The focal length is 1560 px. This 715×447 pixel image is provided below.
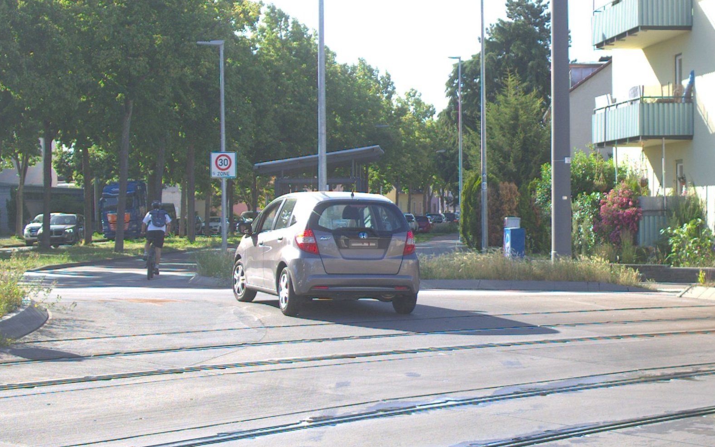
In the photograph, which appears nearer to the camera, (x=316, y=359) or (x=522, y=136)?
(x=316, y=359)

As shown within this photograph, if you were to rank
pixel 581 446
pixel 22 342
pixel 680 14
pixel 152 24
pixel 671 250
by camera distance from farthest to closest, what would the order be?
1. pixel 152 24
2. pixel 680 14
3. pixel 671 250
4. pixel 22 342
5. pixel 581 446

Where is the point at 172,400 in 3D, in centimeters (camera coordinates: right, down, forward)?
(-138, 131, 1166)

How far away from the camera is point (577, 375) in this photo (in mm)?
13277

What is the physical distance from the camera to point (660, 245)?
127 ft

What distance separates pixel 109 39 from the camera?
4962 cm

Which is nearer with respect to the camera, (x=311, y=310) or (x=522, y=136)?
(x=311, y=310)

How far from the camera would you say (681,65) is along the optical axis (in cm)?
4148

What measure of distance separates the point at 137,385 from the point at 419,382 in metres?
2.29

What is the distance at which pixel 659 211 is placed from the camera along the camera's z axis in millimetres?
39272

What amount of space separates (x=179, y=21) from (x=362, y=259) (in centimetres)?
3481

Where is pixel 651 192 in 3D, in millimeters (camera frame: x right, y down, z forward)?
(8294, -882, 43935)

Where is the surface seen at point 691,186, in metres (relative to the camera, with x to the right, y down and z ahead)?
(8.80, -0.98, 41.09)

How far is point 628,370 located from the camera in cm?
1368

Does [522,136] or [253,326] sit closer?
[253,326]

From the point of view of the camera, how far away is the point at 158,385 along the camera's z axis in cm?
1259

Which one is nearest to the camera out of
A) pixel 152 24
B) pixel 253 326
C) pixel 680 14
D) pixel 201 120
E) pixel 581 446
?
pixel 581 446

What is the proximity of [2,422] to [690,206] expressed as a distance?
101ft

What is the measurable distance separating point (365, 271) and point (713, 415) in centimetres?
788

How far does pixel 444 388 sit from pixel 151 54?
40880 millimetres

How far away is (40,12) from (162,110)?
7.45 m

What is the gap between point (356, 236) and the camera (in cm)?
1853

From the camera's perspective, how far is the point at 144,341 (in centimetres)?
1615
